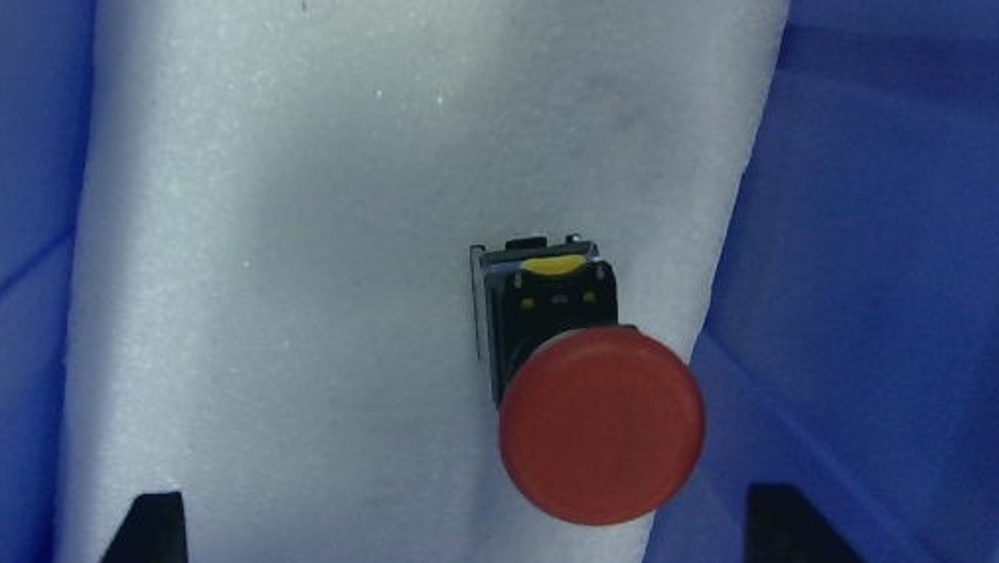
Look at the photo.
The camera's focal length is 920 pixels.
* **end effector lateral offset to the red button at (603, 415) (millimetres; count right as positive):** 27
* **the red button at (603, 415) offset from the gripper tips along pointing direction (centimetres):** 0.7
